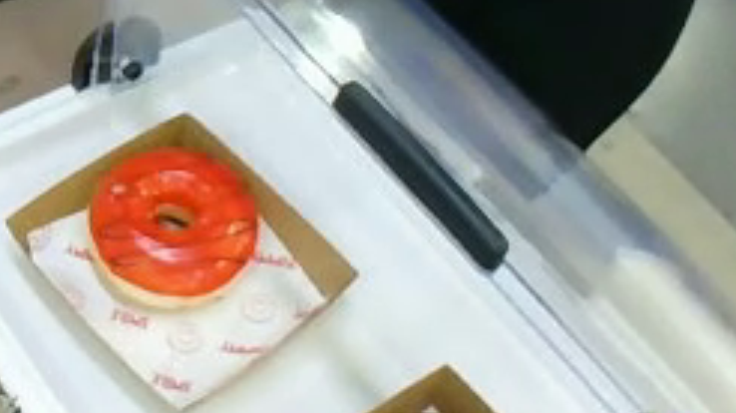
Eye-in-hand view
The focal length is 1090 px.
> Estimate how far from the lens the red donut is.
57.0 cm
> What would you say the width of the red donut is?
8.7 cm
